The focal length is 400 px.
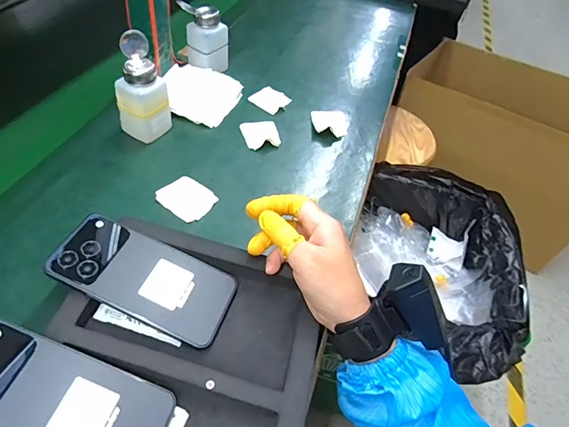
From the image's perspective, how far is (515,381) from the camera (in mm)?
1120

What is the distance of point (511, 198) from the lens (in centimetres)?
130.0

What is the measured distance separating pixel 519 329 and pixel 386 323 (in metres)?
0.341

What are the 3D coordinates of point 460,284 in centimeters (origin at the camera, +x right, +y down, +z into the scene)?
(31.0, 12.4, 73.7)

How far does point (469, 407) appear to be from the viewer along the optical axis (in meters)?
0.363

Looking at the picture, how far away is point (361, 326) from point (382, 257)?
0.362m

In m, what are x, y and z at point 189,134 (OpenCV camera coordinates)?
(-0.134, -0.111, 0.543)

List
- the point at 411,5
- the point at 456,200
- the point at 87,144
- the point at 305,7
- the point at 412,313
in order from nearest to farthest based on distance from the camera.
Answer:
1. the point at 412,313
2. the point at 87,144
3. the point at 456,200
4. the point at 305,7
5. the point at 411,5

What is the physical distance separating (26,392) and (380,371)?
269mm

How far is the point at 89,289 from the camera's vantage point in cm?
34.0

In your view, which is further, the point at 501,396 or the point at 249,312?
the point at 501,396

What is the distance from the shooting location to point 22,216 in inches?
16.41

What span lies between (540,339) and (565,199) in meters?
0.403

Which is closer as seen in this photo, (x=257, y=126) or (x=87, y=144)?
(x=87, y=144)

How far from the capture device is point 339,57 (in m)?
0.728

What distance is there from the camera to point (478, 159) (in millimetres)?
1306

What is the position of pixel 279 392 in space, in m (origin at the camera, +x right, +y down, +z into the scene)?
(-0.005, 0.139, 0.319)

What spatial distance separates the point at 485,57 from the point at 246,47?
37.11 inches

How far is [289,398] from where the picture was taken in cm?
31.6

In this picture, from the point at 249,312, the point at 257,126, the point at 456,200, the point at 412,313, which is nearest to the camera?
the point at 412,313

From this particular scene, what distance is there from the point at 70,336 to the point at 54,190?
20.2 centimetres

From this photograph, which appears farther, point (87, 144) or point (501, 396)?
point (501, 396)

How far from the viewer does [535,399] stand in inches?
42.97
